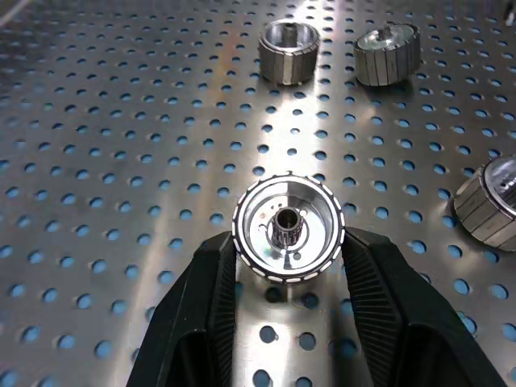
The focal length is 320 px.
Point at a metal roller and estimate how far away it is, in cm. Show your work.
Position in the image: (388, 52)
Edges: (355, 57), (420, 51)
Span in the image = √((420 − 355)² + (57 − 51)²) = 65 px
True span ≈ 3.7 cm
Distance from the camera = focal length × true span ÷ span in the image = 320 × 3.7 ÷ 65 = 18.2 cm
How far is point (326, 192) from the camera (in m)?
0.11
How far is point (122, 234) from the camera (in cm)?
14.4
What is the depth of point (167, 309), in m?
0.07
